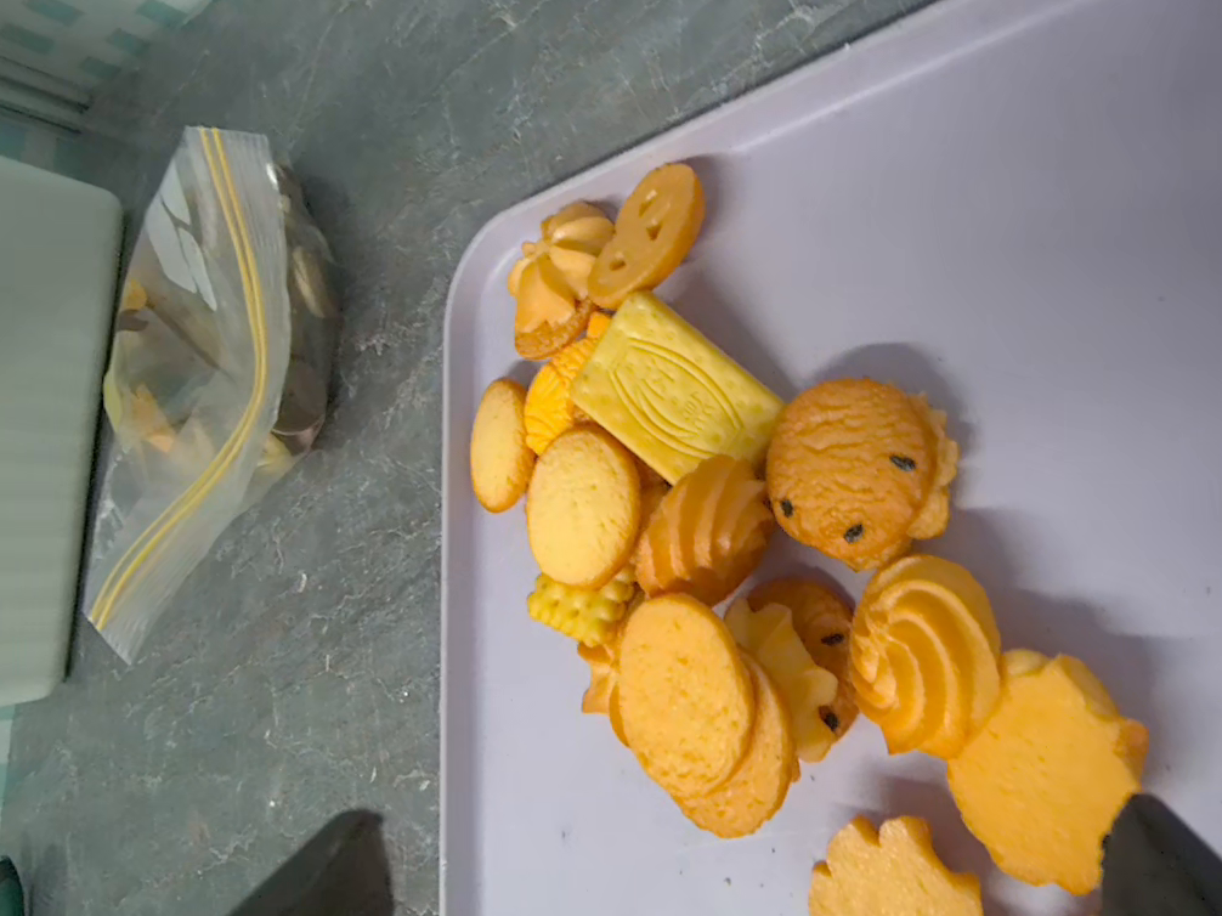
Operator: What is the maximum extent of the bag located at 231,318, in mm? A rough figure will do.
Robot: 140 mm
